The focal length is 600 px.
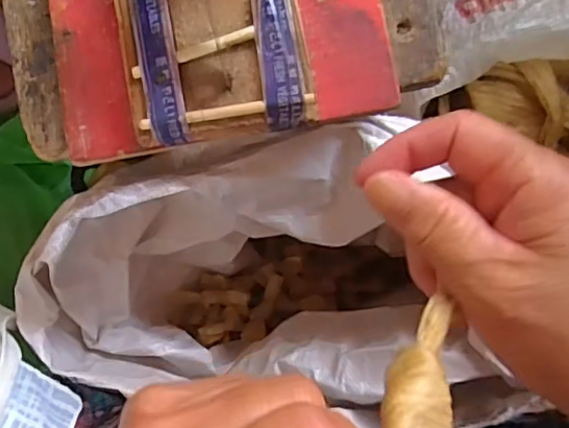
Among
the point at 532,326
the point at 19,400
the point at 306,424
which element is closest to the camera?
the point at 306,424

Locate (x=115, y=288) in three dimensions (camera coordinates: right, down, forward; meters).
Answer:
(-0.139, 0.061, 0.477)

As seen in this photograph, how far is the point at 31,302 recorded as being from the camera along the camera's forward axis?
0.436 m

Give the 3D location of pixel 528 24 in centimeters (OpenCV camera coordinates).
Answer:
(17.3, -13.8, 45.5)

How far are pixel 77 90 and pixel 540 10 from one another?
0.347 m

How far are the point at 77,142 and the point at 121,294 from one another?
0.218 m

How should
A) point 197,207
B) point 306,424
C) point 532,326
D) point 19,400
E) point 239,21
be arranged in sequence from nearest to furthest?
1. point 306,424
2. point 532,326
3. point 239,21
4. point 19,400
5. point 197,207

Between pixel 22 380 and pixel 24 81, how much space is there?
20.9cm

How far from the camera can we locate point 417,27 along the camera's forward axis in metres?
0.308

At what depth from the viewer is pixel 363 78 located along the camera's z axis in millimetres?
296

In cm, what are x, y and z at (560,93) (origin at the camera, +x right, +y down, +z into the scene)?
(23.8, -10.9, 56.6)

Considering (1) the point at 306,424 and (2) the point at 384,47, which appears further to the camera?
(2) the point at 384,47

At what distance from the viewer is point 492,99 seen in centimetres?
58.8

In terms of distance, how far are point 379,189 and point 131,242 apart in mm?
281

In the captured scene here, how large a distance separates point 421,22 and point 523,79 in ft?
0.975

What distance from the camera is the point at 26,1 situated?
307 mm

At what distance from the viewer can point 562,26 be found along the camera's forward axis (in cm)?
44.7

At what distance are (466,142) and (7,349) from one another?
1.096 ft

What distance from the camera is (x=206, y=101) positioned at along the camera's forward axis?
276mm

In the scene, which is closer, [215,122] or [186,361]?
[215,122]

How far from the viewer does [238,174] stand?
0.388 m

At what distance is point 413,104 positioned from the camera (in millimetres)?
488
